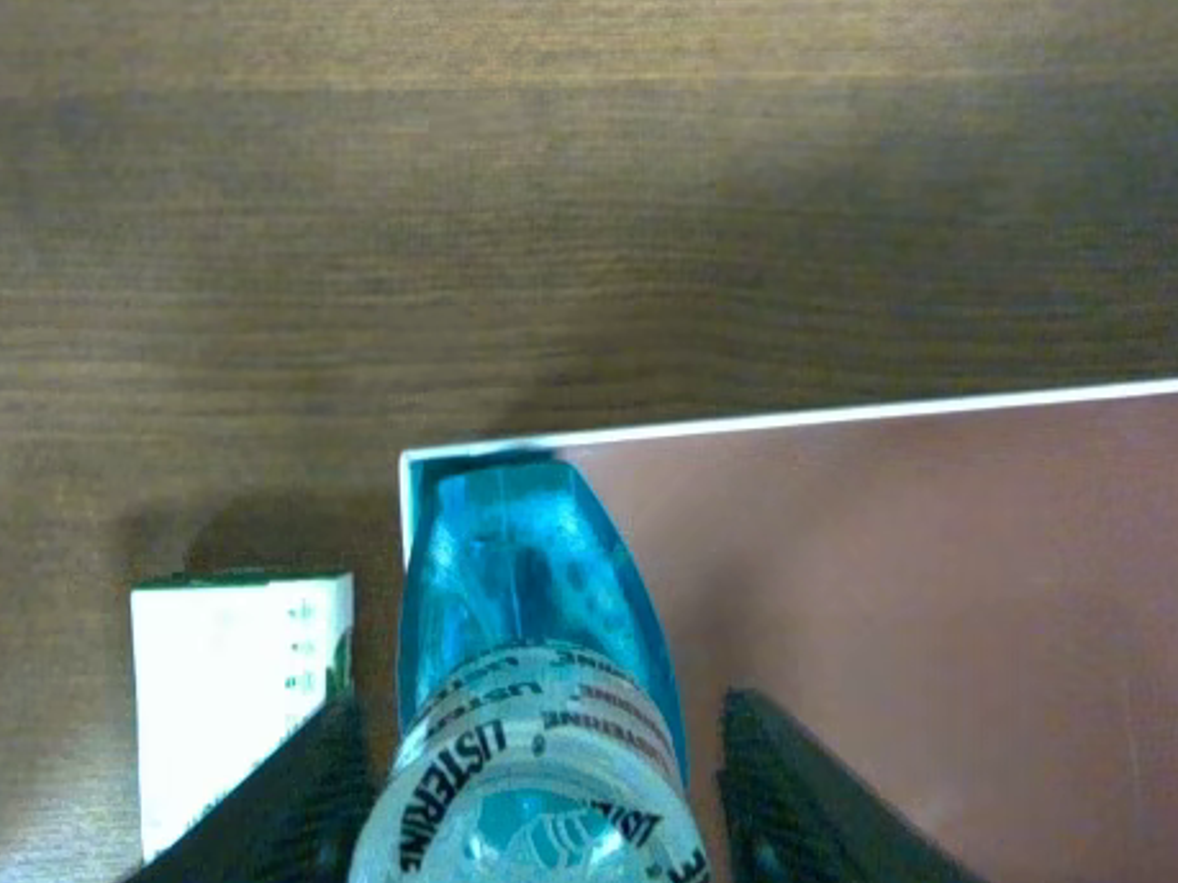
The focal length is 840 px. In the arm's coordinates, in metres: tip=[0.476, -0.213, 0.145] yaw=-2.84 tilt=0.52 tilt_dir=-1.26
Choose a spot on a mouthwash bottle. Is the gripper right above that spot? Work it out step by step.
Mouthwash bottle: at (532, 809)
Where the gripper would land: (545, 735)
Error right in the picture ≈ 0.000 m
Error up in the picture ≈ 0.002 m
Picture right, in the arm's axes = (cos(yaw), sin(yaw)) = (cos(-2.84), sin(-2.84)) = (-0.955, -0.297)
Picture up, in the arm's axes = (-sin(yaw), cos(yaw)) = (0.297, -0.955)
Move = error right × picture right + error up × picture up = 0.000 × (-0.955, -0.297) + 0.002 × (0.297, -0.955) = (0.001, -0.002) m
Goal = tip + move = (0.476, -0.213) + (0.001, -0.002) = (0.477, -0.215) m
Distance to move = √(0.001² + (-0.002)²) = 0.002 m
Lined up (within 0.02 m)? 0.002 < 0.02, so yes
